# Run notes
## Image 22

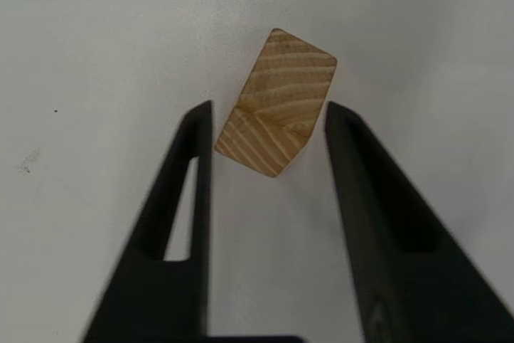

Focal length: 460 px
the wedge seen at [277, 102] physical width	1.0 inches.
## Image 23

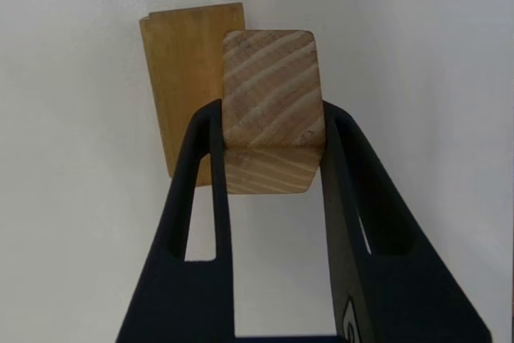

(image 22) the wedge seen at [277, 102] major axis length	1.9 inches.
